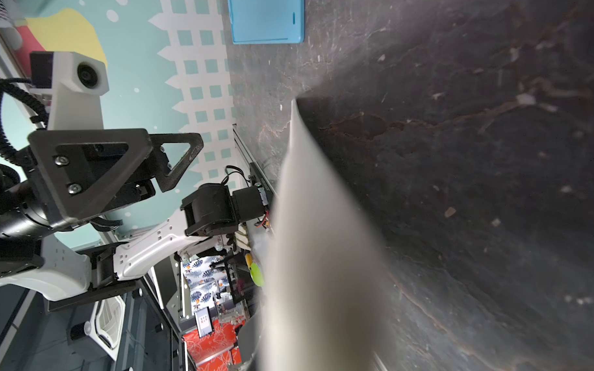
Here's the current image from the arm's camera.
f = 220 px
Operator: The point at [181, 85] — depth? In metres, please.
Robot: The point at [181, 85] has a depth from the camera of 0.575 meters.
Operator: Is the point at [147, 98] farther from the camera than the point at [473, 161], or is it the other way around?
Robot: From the camera's viewpoint, the farther of the point at [147, 98] and the point at [473, 161] is the point at [147, 98].
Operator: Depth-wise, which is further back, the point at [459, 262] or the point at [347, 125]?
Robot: Of the point at [459, 262] and the point at [347, 125], the more distant from the viewpoint is the point at [347, 125].
